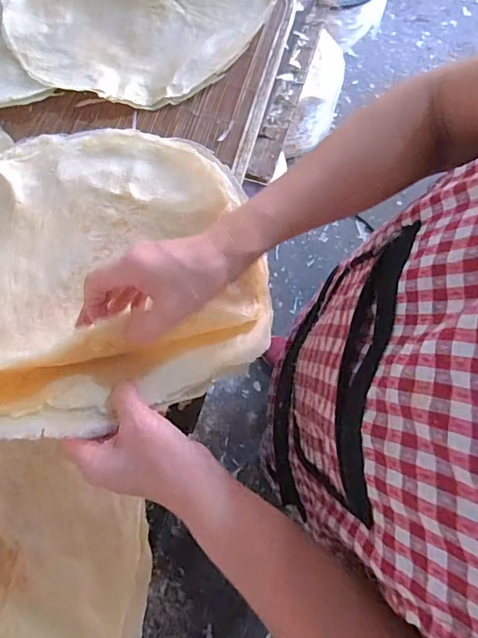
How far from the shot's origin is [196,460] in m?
0.33

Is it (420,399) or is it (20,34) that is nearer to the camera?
(420,399)

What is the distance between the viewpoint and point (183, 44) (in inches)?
19.83

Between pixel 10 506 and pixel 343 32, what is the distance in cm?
144.6

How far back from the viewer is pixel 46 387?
1.153 feet

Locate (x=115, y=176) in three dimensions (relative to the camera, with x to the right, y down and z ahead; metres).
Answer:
(-0.140, -0.161, 0.474)

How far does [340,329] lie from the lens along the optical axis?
34.6cm

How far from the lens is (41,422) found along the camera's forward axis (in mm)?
331

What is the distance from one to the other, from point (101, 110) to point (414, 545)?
0.50m

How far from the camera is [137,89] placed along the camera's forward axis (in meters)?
0.49

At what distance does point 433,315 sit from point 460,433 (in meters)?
0.07

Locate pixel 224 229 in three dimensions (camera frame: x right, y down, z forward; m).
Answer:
(-0.012, -0.069, 0.330)

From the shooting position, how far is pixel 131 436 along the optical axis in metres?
0.32

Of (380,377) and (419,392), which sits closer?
(419,392)

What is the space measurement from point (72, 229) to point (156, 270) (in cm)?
20.5

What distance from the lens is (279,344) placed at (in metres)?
1.22

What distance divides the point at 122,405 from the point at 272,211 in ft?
0.59

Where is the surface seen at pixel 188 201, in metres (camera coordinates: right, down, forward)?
(-0.054, -0.126, 0.458)

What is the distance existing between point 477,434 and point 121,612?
35.3cm

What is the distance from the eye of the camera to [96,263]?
1.511ft

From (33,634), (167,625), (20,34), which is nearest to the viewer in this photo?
(33,634)

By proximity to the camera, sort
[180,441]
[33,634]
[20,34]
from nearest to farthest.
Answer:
[180,441], [33,634], [20,34]
